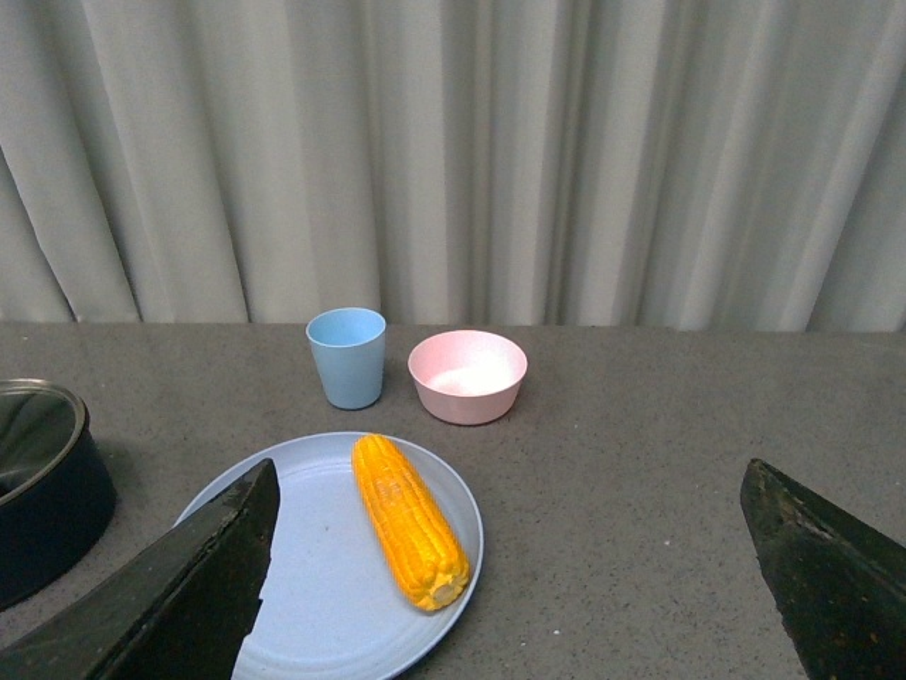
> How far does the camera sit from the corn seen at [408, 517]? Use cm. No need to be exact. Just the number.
39
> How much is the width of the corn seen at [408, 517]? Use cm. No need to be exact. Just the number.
5
